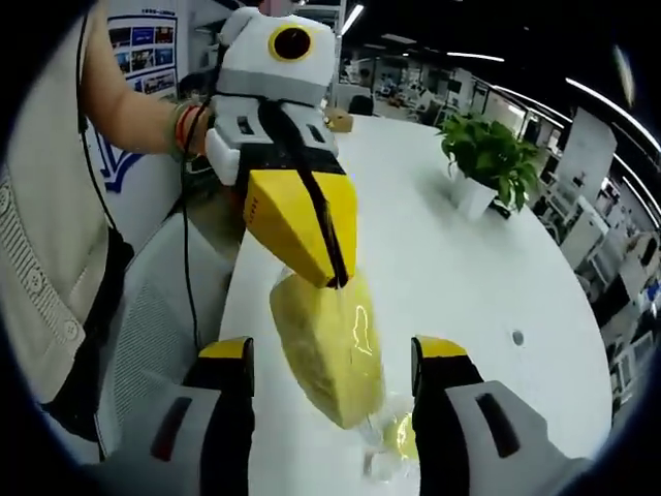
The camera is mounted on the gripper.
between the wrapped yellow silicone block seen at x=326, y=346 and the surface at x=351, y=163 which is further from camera the surface at x=351, y=163
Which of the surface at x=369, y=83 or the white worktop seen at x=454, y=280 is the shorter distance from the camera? the white worktop seen at x=454, y=280
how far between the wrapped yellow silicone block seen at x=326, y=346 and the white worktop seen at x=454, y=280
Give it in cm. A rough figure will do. 44 cm
